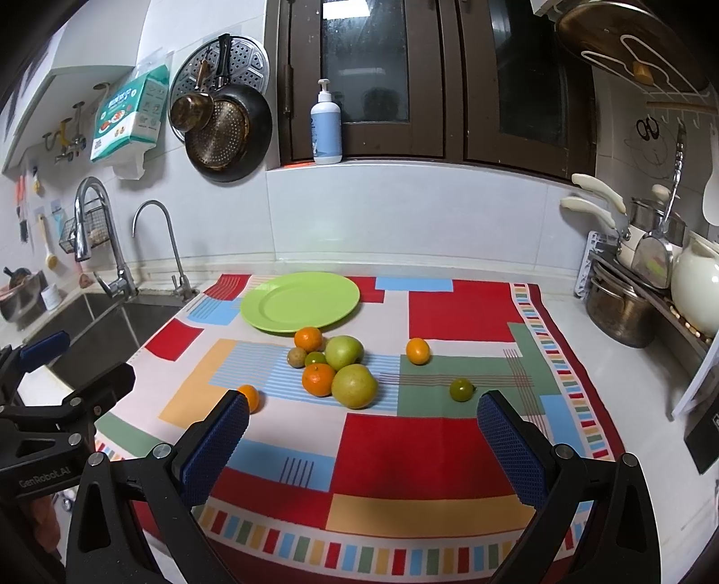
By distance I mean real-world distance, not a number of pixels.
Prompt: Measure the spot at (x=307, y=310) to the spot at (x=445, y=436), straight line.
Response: about 318mm

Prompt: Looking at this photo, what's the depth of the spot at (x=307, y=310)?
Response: about 484mm

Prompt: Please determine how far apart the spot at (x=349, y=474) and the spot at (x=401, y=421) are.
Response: about 85mm

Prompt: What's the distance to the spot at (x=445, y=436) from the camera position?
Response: about 263mm

